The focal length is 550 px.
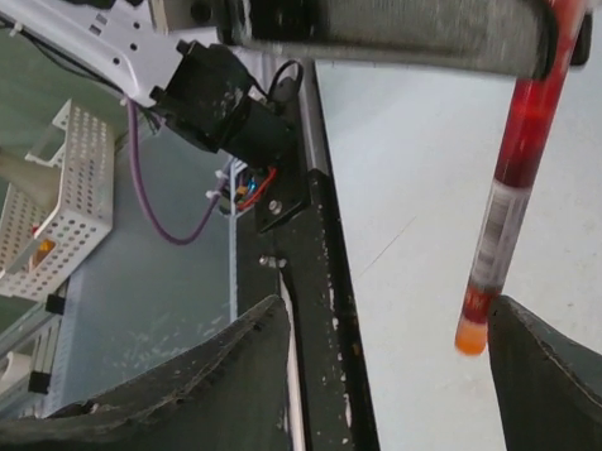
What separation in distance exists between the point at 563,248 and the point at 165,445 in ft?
1.03

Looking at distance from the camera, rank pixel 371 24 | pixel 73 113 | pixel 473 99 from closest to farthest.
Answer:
pixel 371 24
pixel 473 99
pixel 73 113

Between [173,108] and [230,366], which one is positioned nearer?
[230,366]

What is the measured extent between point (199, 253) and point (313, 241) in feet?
0.62

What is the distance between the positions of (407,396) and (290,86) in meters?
0.39

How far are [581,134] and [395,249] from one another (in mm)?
165

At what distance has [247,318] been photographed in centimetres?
12.4

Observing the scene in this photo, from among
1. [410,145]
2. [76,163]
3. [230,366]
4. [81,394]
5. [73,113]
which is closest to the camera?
[230,366]

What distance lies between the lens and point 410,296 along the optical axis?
404 mm

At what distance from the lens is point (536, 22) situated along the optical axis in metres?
0.10

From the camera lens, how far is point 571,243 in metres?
0.32

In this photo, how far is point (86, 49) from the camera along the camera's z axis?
0.48 m

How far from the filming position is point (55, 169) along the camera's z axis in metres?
0.90

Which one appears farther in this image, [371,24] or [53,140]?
[53,140]

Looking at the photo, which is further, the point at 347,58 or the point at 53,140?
the point at 53,140

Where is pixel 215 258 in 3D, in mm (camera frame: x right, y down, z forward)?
(-91, 37, 621)

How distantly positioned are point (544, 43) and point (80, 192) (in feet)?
2.78

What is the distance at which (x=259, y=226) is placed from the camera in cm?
57.6

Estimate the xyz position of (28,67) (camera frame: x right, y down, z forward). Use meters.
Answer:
(-0.732, -0.431, 1.628)

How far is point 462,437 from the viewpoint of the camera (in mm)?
327

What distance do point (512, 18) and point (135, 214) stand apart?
2.554 ft

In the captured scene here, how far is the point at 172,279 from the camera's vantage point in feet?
2.20

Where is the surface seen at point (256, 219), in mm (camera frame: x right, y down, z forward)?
(-44, -6, 588)
